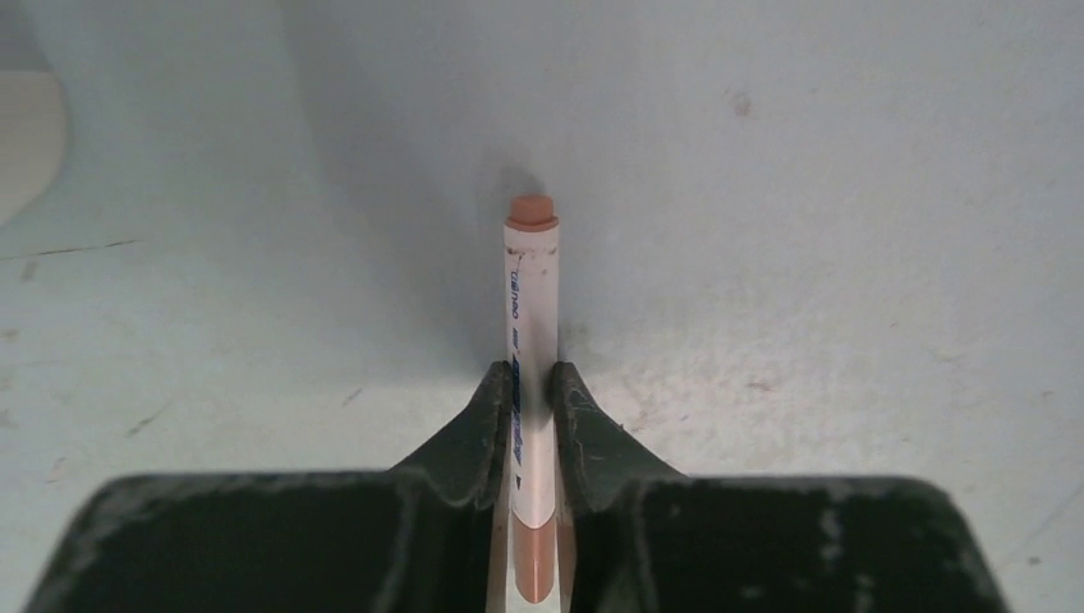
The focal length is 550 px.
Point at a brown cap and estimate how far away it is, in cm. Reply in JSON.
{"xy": [532, 217], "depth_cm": 12.9}
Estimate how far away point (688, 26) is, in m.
0.121
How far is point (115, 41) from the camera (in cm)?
11.7
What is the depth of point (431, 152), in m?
0.129
